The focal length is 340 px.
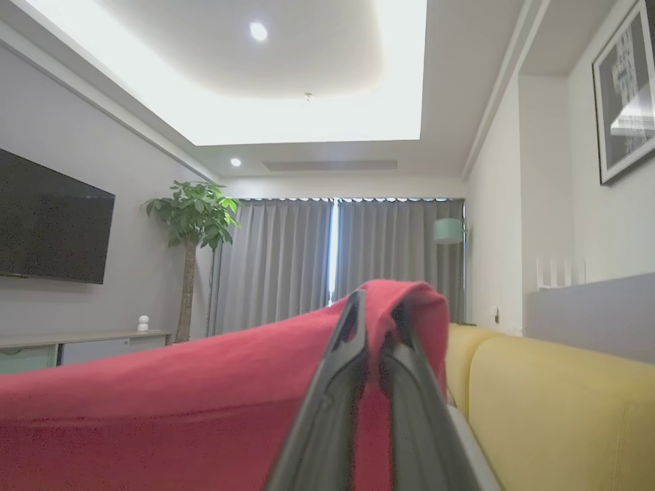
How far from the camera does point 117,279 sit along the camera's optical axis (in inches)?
115.31

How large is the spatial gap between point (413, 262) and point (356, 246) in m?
0.666

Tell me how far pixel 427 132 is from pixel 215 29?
5.724ft

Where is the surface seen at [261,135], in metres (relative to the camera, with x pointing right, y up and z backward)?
(-0.625, 1.061, -3.447)

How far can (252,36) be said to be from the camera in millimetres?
2319

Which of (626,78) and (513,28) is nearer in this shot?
(626,78)

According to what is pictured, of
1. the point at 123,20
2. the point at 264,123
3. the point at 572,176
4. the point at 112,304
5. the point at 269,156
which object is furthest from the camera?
the point at 269,156

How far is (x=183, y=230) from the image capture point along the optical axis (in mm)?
3307

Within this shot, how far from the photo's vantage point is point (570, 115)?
5.658 ft

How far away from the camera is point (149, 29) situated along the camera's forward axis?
2351 mm

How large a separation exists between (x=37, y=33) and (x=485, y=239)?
10.830ft

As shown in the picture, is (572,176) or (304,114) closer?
(572,176)

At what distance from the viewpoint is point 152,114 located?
3.147 m

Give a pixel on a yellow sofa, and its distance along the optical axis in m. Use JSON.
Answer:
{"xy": [615, 410], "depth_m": 0.429}

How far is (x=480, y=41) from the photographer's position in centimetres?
195.3

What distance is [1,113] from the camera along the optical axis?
2189 mm

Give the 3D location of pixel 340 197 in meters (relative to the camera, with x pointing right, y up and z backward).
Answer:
(0.152, 0.553, -3.956)

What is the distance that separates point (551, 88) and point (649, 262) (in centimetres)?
121.8
